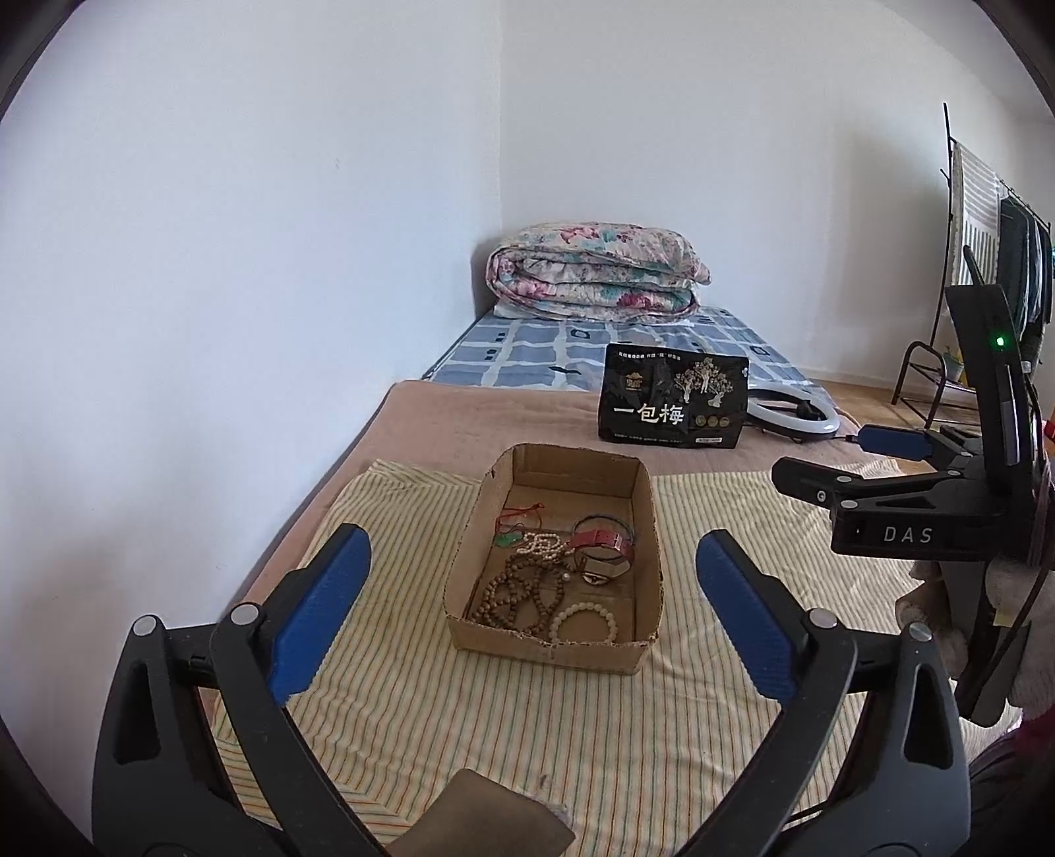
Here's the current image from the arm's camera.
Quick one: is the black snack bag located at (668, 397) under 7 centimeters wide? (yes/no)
no

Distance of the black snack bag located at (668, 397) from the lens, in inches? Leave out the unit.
23.6

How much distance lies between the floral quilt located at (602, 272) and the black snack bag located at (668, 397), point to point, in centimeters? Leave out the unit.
79.4

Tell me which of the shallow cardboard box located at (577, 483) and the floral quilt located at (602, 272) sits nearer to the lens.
shallow cardboard box

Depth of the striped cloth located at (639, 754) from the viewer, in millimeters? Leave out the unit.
222

